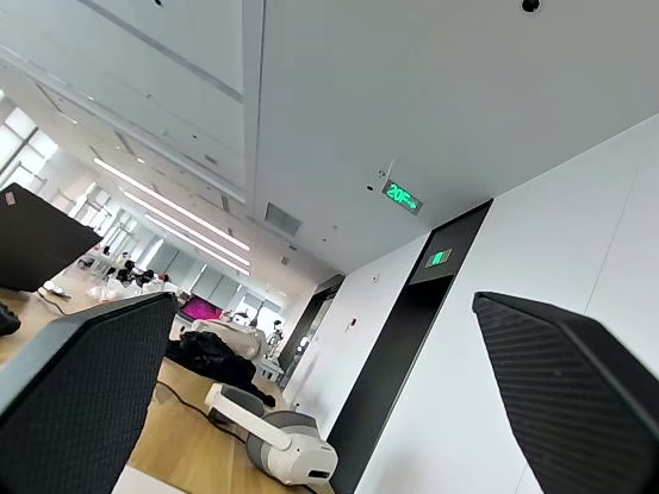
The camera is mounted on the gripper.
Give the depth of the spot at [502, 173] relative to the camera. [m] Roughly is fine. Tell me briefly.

It's 2.1 m away.

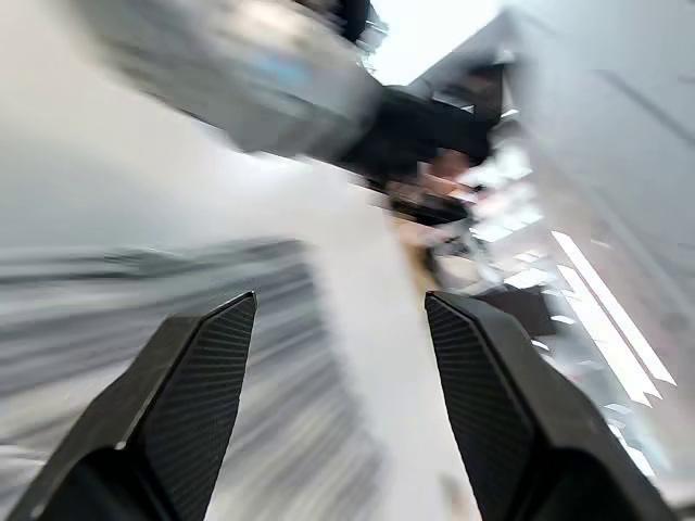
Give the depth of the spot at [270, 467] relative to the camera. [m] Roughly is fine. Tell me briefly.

It's 0.2 m away.

